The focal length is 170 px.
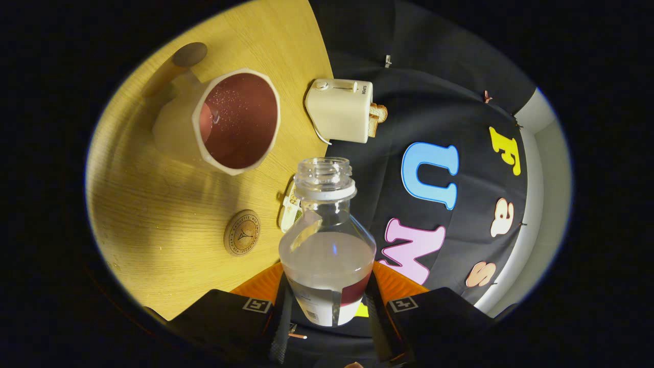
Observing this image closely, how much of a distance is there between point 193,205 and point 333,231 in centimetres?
17.9

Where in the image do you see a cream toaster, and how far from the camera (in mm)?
[341, 110], 341 mm

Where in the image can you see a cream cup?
(237, 120)

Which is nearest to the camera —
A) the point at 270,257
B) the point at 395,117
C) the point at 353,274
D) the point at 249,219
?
the point at 353,274

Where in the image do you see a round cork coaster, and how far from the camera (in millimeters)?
[242, 232], 244 millimeters

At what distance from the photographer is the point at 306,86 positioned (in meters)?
0.355

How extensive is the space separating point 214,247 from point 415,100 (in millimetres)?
1002

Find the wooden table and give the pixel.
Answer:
[153, 204]

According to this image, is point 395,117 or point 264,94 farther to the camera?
point 395,117

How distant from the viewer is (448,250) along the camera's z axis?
58.1 centimetres

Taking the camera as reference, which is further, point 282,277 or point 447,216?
point 447,216

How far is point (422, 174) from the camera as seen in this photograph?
0.641 metres

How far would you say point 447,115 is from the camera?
2.069ft

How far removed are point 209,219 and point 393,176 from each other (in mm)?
653

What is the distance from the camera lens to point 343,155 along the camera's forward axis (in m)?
0.703

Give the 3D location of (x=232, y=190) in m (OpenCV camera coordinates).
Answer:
(-0.148, -0.001, 0.221)

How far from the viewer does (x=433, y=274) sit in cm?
57.9

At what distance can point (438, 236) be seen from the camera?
0.599 meters

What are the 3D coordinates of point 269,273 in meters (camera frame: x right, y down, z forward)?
(-0.048, 0.074, 0.109)

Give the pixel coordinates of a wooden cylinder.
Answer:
(176, 64)

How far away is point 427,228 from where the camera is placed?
2.009ft

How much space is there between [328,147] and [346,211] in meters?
0.661
